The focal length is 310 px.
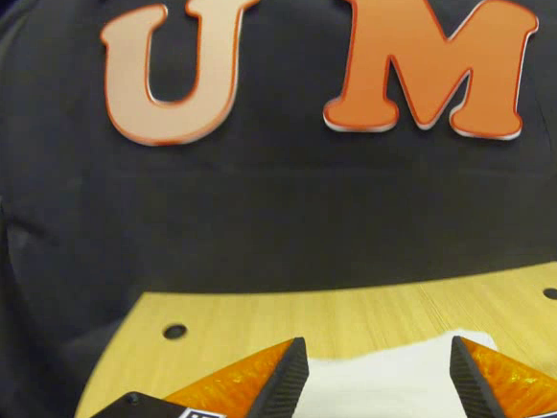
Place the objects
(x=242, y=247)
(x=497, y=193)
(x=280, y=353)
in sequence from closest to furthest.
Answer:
(x=280, y=353), (x=497, y=193), (x=242, y=247)

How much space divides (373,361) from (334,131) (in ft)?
1.51

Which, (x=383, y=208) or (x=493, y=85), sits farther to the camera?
(x=383, y=208)

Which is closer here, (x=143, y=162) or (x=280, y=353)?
(x=280, y=353)

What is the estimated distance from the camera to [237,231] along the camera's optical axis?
0.62m

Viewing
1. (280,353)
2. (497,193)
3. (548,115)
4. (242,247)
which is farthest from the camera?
(242,247)

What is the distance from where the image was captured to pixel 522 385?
69mm

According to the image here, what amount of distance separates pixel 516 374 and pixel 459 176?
494 mm

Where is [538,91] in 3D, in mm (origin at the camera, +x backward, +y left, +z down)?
(-356, -428, -253)

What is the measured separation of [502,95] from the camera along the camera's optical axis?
384 mm

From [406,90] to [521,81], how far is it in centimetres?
21.8

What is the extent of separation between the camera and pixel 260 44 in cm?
42.5

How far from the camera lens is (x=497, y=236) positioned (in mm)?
545

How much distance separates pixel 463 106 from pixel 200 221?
1.803ft

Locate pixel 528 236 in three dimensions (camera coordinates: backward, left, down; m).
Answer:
(-0.530, -0.568, 0.069)

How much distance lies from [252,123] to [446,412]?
610 millimetres

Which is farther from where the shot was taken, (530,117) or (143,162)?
(143,162)

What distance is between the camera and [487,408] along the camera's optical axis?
6.5cm

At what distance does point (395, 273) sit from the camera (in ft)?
2.10

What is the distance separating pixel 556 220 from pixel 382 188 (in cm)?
45.2

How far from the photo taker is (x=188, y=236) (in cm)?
64.7

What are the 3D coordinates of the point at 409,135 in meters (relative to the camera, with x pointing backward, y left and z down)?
(-0.464, -0.212, -0.143)

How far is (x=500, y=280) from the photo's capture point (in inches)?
24.00
